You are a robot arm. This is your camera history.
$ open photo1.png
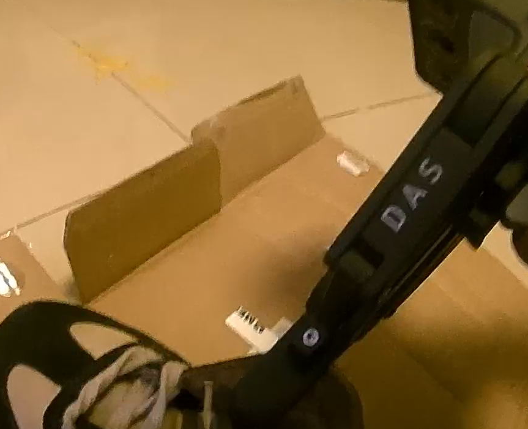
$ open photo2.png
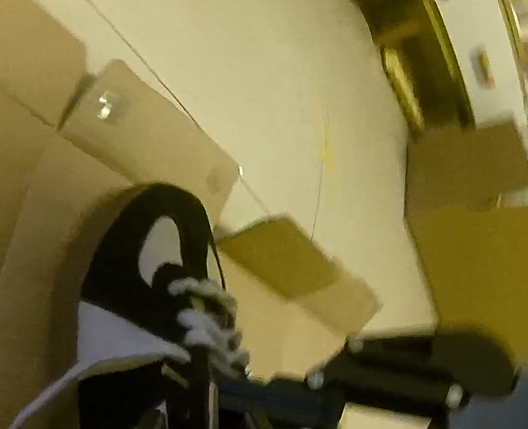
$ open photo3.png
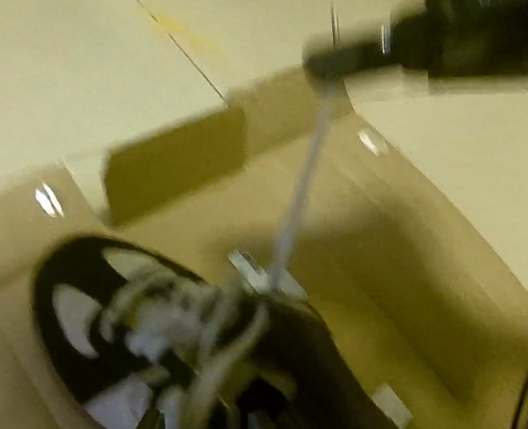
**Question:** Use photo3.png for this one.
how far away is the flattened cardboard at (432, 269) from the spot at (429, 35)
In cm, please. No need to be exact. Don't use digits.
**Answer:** twenty-four centimetres

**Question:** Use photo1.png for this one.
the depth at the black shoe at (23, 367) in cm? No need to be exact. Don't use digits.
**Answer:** seventeen centimetres

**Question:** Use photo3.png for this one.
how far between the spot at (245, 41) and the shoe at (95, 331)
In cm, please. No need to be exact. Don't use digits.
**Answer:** forty-three centimetres

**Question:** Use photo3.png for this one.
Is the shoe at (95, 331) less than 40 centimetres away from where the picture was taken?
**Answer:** yes

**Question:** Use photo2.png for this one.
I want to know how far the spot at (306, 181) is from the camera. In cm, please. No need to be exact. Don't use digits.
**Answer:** fifty-six centimetres

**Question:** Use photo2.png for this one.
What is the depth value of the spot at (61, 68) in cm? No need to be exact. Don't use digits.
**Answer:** twenty-five centimetres

